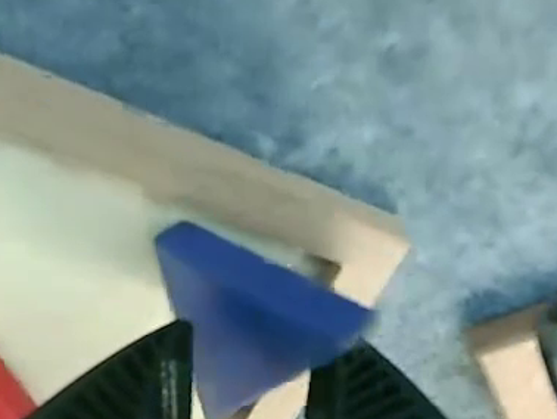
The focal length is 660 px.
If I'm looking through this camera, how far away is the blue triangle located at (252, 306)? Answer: Roughly 104 mm.
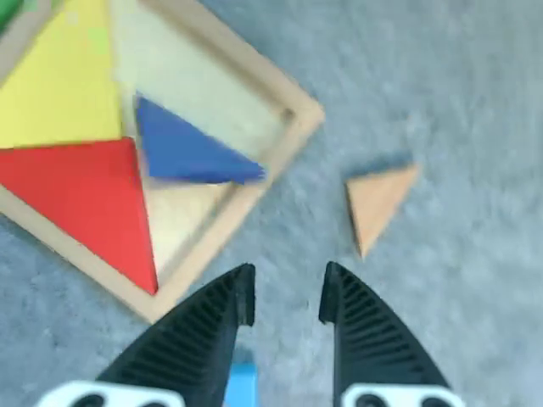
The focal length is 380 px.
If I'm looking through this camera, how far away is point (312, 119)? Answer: Roughly 168 mm.
